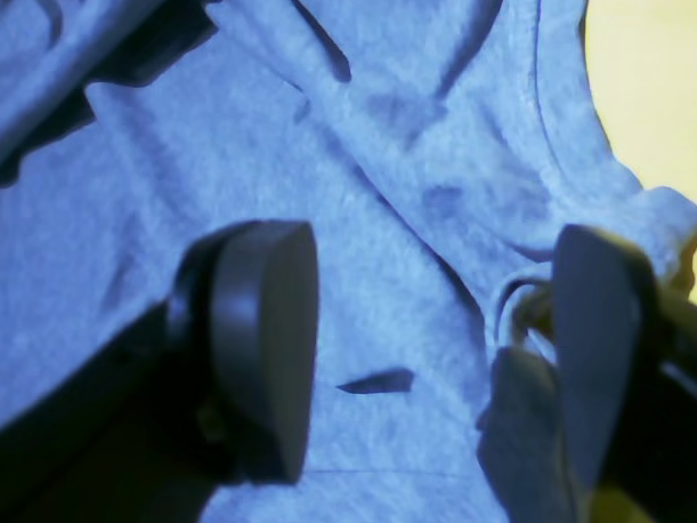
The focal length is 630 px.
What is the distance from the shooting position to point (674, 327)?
0.077 m

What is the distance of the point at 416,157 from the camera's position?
23.5cm

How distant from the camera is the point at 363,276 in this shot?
0.243 metres

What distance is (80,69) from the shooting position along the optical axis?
36.2cm

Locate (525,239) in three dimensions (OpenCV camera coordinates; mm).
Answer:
(60, -7, 206)

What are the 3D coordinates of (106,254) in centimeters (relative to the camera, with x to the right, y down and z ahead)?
(-12.1, -0.3, 33.7)

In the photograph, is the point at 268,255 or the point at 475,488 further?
the point at 475,488

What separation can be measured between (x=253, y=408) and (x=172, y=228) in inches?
9.14

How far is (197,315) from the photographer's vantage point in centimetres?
8.6

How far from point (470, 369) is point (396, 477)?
0.050m

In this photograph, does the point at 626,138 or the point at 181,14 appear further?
the point at 181,14

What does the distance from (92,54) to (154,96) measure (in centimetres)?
4.5

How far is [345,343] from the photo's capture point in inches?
9.58

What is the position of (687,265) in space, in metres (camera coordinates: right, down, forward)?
(0.109, 0.001, 0.189)

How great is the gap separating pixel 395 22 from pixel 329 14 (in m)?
0.035

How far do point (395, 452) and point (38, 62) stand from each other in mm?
298

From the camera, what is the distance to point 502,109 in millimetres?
232

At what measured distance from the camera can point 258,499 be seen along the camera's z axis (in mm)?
255

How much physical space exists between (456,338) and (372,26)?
13.8cm

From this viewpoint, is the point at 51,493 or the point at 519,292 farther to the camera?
the point at 519,292

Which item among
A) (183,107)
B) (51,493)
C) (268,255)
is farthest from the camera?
(183,107)

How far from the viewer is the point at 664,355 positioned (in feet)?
0.244

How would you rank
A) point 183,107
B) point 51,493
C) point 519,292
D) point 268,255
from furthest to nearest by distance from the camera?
point 183,107 > point 519,292 > point 268,255 > point 51,493
